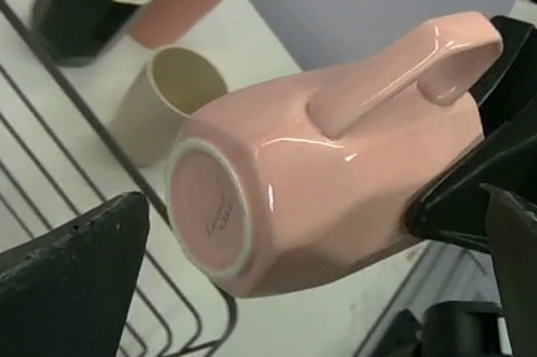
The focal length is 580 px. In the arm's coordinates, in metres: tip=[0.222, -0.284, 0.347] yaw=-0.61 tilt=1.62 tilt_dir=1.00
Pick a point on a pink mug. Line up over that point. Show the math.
Pink mug: pixel (297, 171)
Spot straight below the gripper: below the picture
Error right in the picture ≈ 0.003 m
Error up in the picture ≈ 0.033 m
Picture right, in the arm's axes = (cos(yaw), sin(yaw)) = (cos(-0.61), sin(-0.61)) = (0.820, -0.573)
Picture up, in the arm's axes = (-sin(yaw), cos(yaw)) = (0.573, 0.820)
Move = error right × picture right + error up × picture up = 0.003 × (0.820, -0.573) + 0.033 × (0.573, 0.820) = (0.021, 0.025) m
Target = tip + move = (0.222, -0.284) + (0.021, 0.025) = (0.243, -0.259) m
Length of the move = √(0.021² + 0.025²) = 0.033 m
Lined up to begin with (within 0.02 m)? 0.033 ≥ 0.02, so no
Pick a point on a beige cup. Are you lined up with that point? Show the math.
Beige cup: pixel (179, 80)
Spot straight below the gripper: below the picture
Error right in the picture ≈ 0.023 m
Error up in the picture ≈ 0.323 m
Picture right, in the arm's axes = (cos(yaw), sin(yaw)) = (cos(-0.61), sin(-0.61)) = (0.820, -0.573)
Picture up, in the arm's axes = (-sin(yaw), cos(yaw)) = (0.573, 0.820)
Move = error right × picture right + error up × picture up = 0.023 × (0.820, -0.573) + 0.323 × (0.573, 0.820) = (0.204, 0.252) m
Target = tip + move = (0.222, -0.284) + (0.204, 0.252) = (0.426, -0.032) m
Length of the move = √(0.204² + 0.252²) = 0.324 m
Lined up (within 0.02 m)? 0.324 ≥ 0.02, so no
